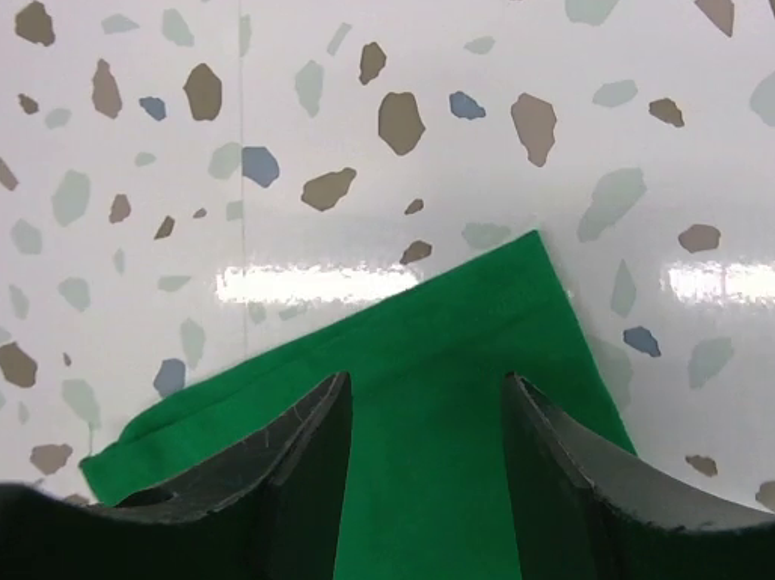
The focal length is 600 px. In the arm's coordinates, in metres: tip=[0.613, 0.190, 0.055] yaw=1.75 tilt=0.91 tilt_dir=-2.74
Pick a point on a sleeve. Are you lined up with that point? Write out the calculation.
Sleeve: at (433, 324)
Going straight down, the gripper lands at: (453, 378)
Gap right in the picture ≈ -0.006 m
Gap up in the picture ≈ 0.015 m
Picture right, in the arm's axes = (cos(yaw), sin(yaw)) = (cos(1.75), sin(1.75)) = (-0.178, 0.984)
Picture up, in the arm's axes = (-sin(yaw), cos(yaw)) = (-0.984, -0.178)
Move = gap right × picture right + gap up × picture up = -0.006 × (-0.178, 0.984) + 0.015 × (-0.984, -0.178) = (-0.014, -0.009) m
Target = tip + move = (0.613, 0.190) + (-0.014, -0.009) = (0.599, 0.181) m
Distance to move = √((-0.014)² + (-0.009)²) = 0.017 m
Lined up (within 0.02 m)? 0.017 < 0.02, so yes
